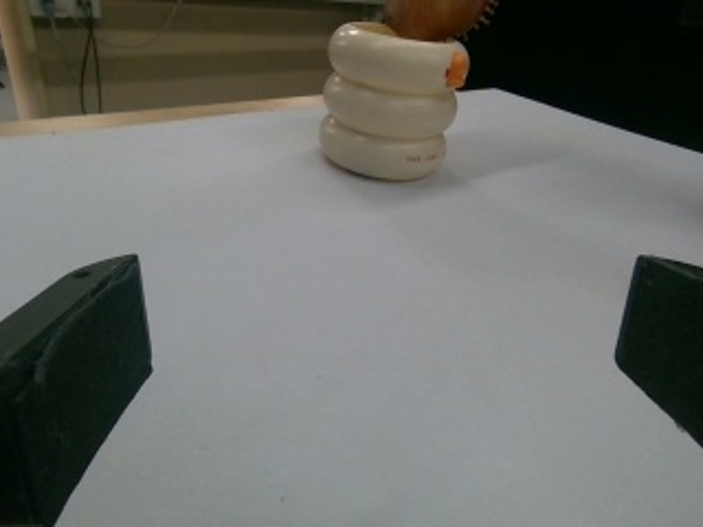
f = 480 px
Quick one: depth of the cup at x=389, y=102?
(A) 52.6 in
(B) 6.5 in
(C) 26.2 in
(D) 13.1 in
(D) 13.1 in
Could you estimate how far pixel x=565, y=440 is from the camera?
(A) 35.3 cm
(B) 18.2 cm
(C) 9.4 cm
(B) 18.2 cm
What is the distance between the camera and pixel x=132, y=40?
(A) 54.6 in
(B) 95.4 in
(A) 54.6 in
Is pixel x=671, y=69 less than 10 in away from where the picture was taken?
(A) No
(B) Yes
(A) No
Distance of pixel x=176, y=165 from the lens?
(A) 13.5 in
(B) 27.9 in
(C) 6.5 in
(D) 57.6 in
(A) 13.5 in
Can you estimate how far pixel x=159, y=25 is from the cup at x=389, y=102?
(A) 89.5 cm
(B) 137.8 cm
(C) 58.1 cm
(B) 137.8 cm
